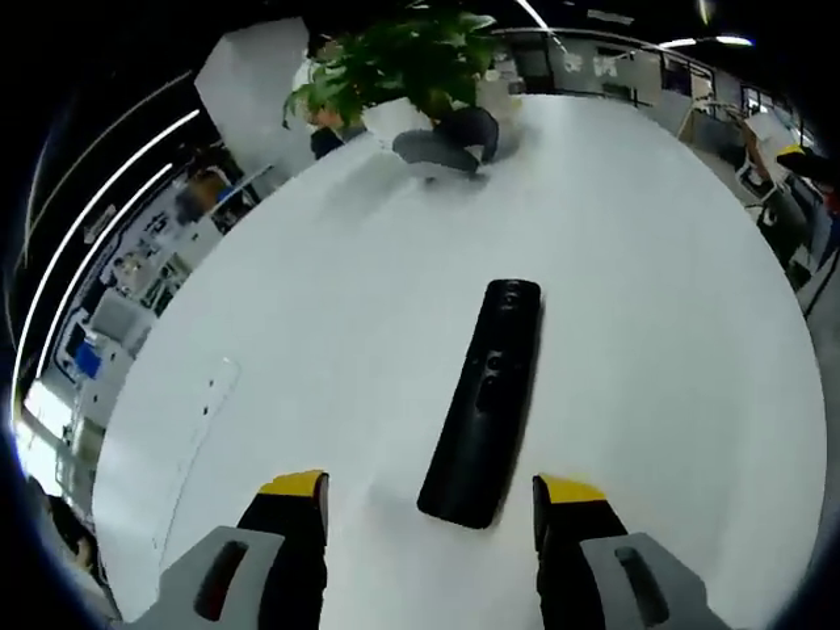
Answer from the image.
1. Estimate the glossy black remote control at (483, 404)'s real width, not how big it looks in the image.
4.3 centimetres.
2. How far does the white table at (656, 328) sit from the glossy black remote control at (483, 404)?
13.6 centimetres.
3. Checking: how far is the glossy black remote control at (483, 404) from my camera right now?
14.5 centimetres.
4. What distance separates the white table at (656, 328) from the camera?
14.8 centimetres.
